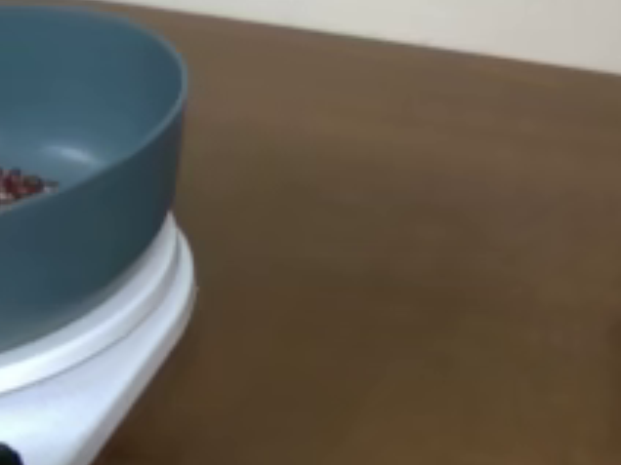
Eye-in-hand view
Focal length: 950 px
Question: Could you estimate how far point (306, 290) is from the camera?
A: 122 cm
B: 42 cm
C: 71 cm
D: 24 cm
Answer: B

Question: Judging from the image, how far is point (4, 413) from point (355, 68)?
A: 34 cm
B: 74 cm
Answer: A

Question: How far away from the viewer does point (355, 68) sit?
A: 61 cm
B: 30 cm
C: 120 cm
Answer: A

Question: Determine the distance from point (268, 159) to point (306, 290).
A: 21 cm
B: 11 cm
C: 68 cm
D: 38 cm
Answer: B

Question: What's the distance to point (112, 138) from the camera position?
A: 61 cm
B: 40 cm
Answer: B

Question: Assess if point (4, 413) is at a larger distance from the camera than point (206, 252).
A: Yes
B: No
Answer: B

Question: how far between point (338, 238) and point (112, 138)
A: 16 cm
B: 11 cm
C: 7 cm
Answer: B

